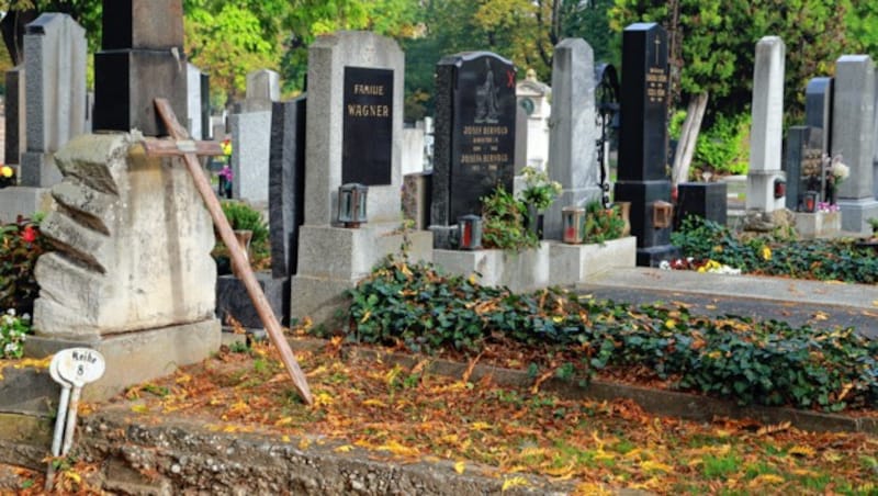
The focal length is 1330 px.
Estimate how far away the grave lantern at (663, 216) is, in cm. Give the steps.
Endpoints: (662, 200), (662, 228)
Real size: about 32.2 cm
Size in pixels = 228 - 200 = 28 px
Distance = focal length * real size / size in pixels = 1330 * 32.2 / 28 = 1529.5 cm
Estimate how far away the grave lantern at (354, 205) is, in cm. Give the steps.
Endpoints: (352, 182), (352, 227)
Real size: about 32.7 cm
Size in pixels = 227 - 182 = 45 px
Distance = focal length * real size / size in pixels = 1330 * 32.7 / 45 = 966.5 cm
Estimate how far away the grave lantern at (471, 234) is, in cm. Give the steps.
Endpoints: (470, 214), (470, 250)
Real size: about 31.3 cm
Size in pixels = 250 - 214 = 36 px
Distance = focal length * real size / size in pixels = 1330 * 31.3 / 36 = 1156.4 cm
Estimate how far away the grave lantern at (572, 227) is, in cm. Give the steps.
Endpoints: (573, 206), (573, 244)
Real size: about 37.8 cm
Size in pixels = 244 - 206 = 38 px
Distance = focal length * real size / size in pixels = 1330 * 37.8 / 38 = 1323.0 cm
